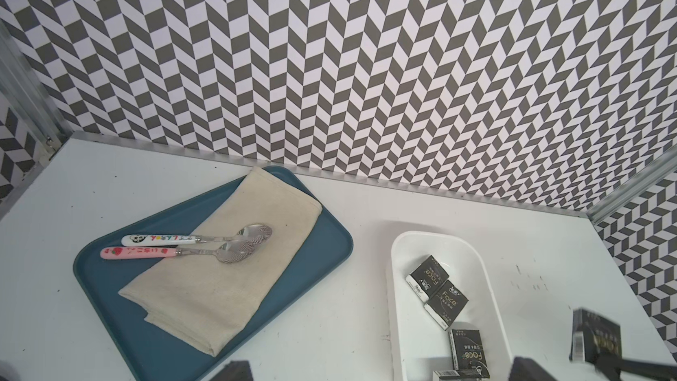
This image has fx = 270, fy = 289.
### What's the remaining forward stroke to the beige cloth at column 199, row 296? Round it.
approx. 0.21 metres

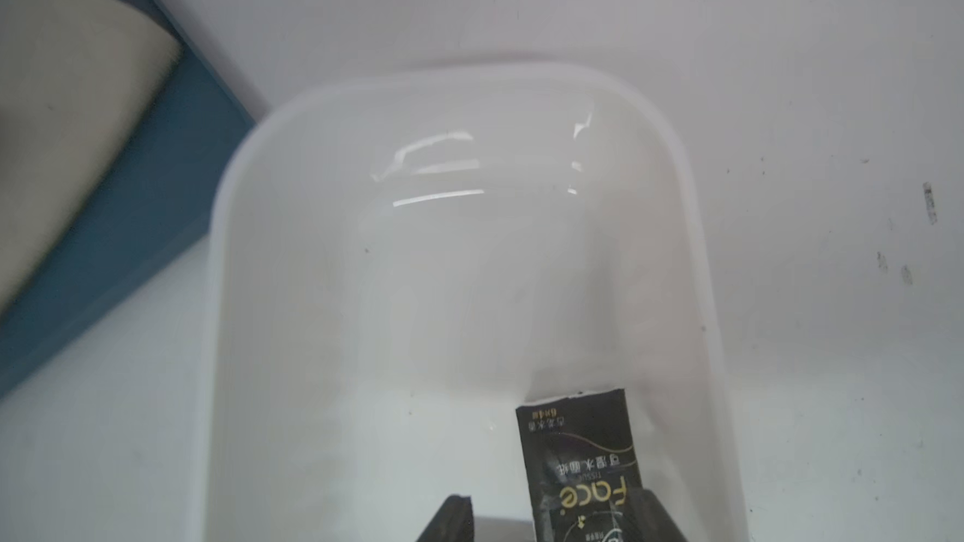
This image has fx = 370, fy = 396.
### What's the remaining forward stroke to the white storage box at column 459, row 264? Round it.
approx. 0.11 metres

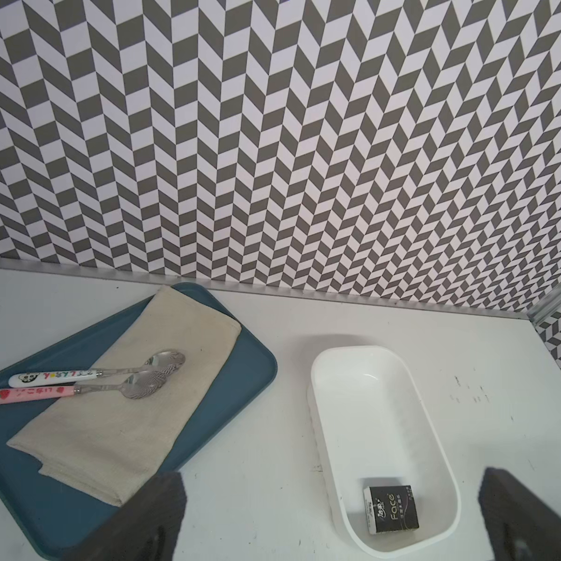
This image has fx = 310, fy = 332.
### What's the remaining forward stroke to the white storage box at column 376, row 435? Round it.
approx. 0.27 metres

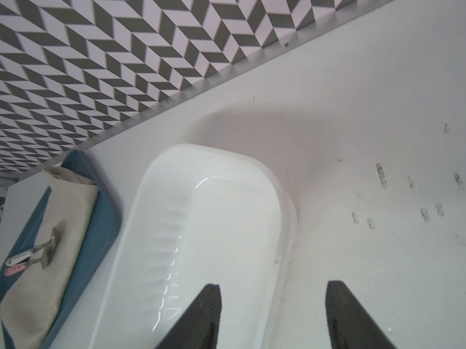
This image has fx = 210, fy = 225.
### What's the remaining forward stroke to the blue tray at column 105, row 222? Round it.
approx. 0.18 metres

